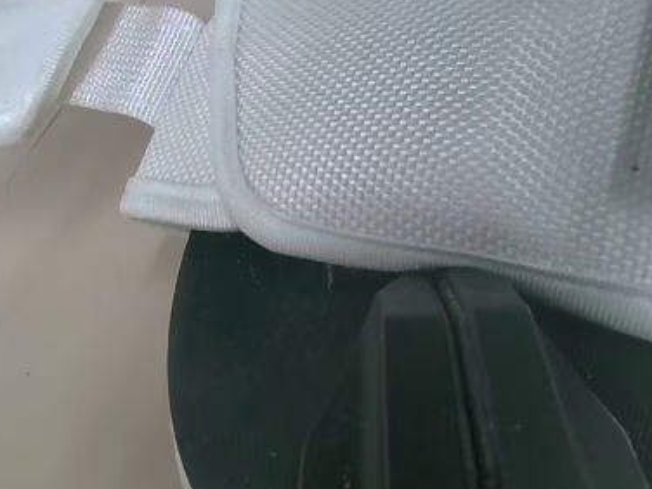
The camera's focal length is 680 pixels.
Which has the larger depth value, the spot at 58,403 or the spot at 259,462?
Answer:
the spot at 58,403
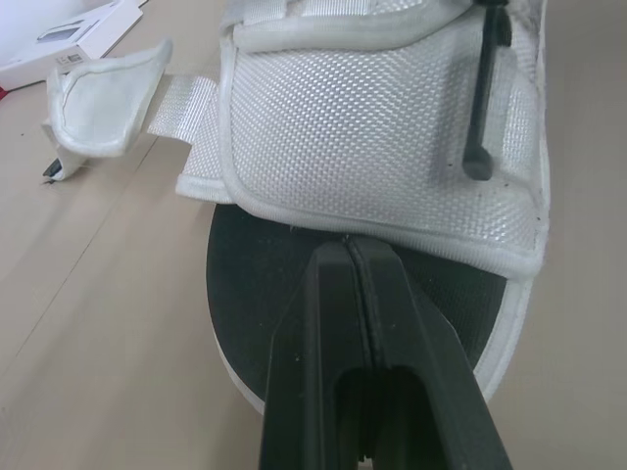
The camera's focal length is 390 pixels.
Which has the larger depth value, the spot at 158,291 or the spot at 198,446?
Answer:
the spot at 158,291
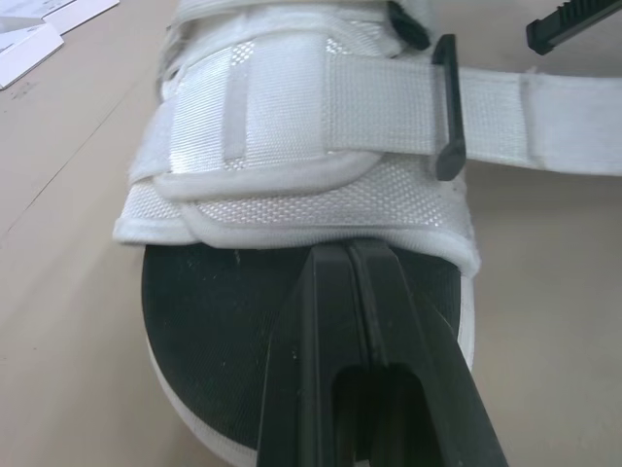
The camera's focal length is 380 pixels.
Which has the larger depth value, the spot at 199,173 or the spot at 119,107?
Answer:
the spot at 119,107
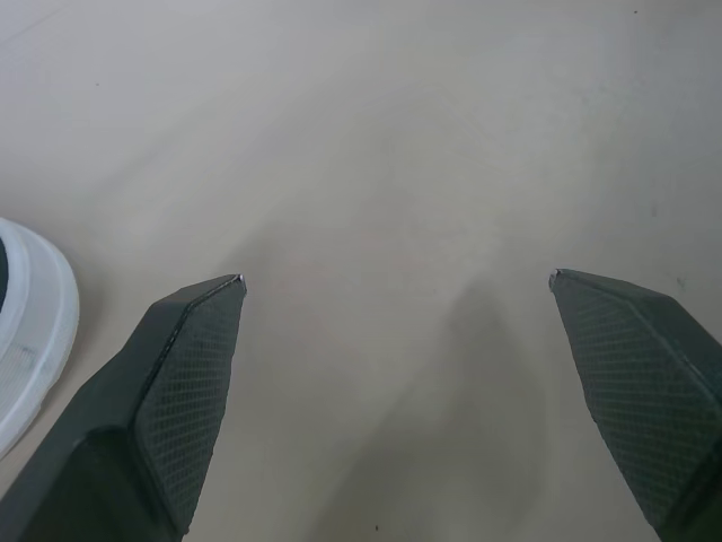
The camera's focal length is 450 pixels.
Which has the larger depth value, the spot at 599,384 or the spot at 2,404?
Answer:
the spot at 2,404
